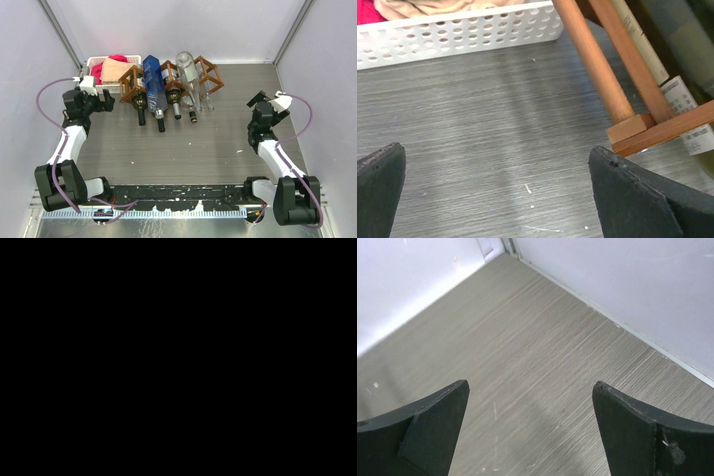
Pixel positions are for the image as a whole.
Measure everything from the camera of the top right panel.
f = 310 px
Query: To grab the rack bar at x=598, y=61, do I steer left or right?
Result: right
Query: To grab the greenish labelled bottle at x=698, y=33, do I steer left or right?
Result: right
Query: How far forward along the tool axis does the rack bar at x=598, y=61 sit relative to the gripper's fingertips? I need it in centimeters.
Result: roughly 5.3 centimeters
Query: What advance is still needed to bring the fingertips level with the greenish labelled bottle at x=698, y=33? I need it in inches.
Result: roughly 2.5 inches
